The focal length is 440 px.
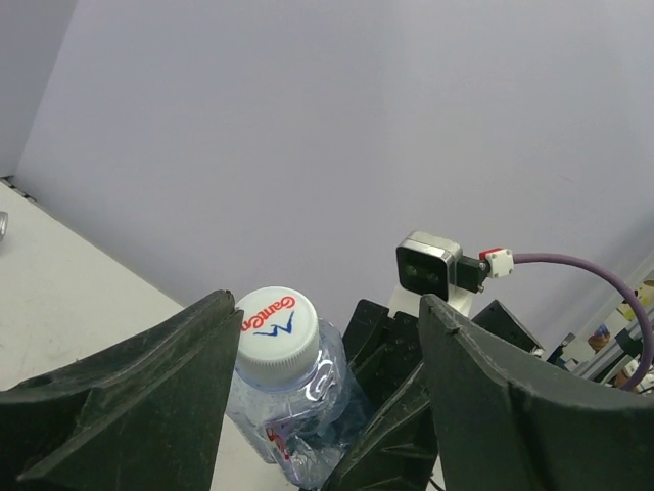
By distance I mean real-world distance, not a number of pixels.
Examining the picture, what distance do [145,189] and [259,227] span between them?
216 millimetres

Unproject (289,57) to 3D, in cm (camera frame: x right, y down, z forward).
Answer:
(-5.7, -29.0, 68.7)

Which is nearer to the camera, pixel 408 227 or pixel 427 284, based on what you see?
pixel 427 284

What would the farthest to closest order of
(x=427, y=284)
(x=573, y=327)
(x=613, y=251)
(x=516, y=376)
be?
(x=573, y=327) > (x=613, y=251) > (x=427, y=284) > (x=516, y=376)

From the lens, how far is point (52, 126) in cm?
79.2

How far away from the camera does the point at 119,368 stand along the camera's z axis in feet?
0.27

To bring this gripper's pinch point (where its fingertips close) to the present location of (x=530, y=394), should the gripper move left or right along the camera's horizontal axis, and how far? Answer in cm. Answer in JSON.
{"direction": "right", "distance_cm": 3.1}

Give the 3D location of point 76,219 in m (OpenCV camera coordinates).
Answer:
(-0.469, -0.049, 0.838)

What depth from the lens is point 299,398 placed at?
0.16 meters

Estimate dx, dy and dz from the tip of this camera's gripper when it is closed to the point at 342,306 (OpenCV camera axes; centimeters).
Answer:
(3.0, 9.1, 65.0)

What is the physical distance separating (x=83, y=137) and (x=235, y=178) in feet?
0.93

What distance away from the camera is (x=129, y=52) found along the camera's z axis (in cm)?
72.7

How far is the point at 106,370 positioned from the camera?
0.08 meters

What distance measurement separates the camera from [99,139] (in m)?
0.78

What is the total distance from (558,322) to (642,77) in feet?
1.40

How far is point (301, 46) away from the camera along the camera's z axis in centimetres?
68.0

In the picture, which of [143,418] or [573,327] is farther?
[573,327]

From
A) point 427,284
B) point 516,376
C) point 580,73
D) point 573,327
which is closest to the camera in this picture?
point 516,376

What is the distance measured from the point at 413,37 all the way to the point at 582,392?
682 mm

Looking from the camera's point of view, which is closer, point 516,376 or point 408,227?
point 516,376

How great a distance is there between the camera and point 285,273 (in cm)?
79.6

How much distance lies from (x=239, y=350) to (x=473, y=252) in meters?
0.67

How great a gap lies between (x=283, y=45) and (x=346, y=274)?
38.5 centimetres

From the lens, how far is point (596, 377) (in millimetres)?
697

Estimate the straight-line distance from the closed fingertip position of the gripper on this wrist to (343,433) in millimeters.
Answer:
117

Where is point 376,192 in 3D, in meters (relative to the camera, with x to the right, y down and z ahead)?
(0.082, -0.087, 0.731)

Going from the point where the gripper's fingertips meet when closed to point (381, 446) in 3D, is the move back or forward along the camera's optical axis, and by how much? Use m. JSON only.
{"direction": "forward", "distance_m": 0.089}
